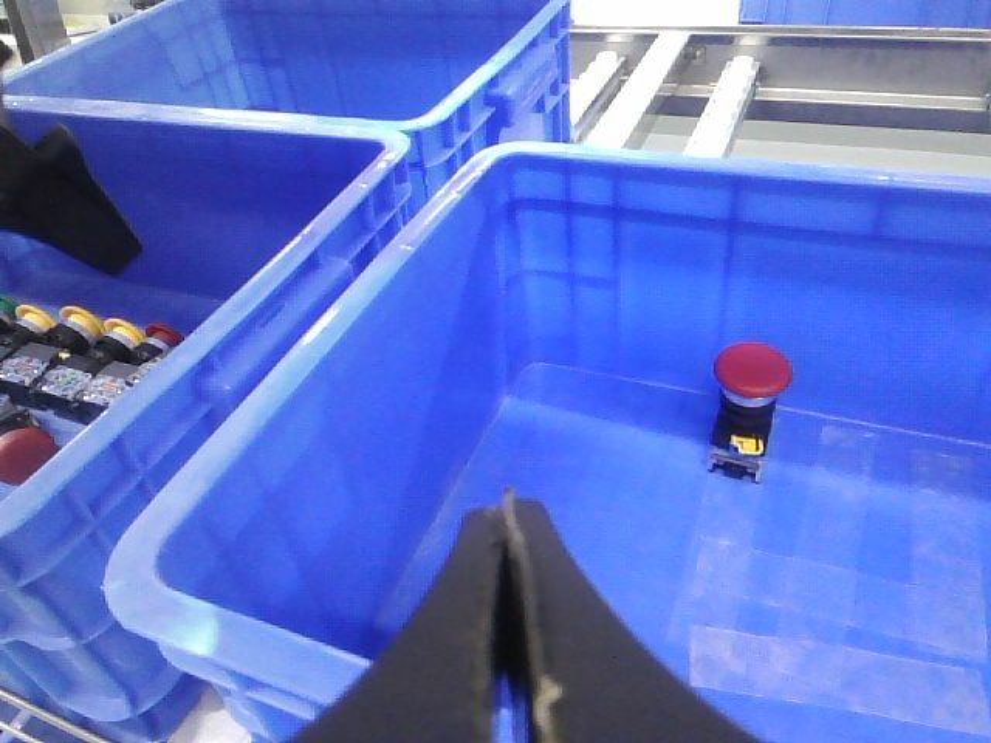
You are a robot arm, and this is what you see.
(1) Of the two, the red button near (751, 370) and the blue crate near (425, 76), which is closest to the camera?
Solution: The red button
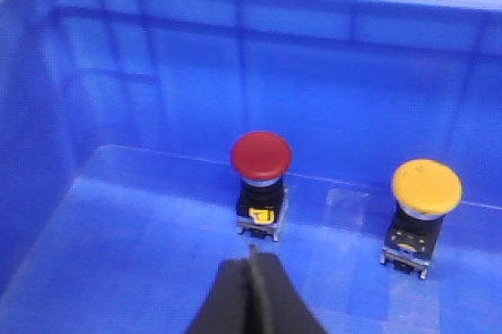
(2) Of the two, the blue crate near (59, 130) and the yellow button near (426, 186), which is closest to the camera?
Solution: The yellow button
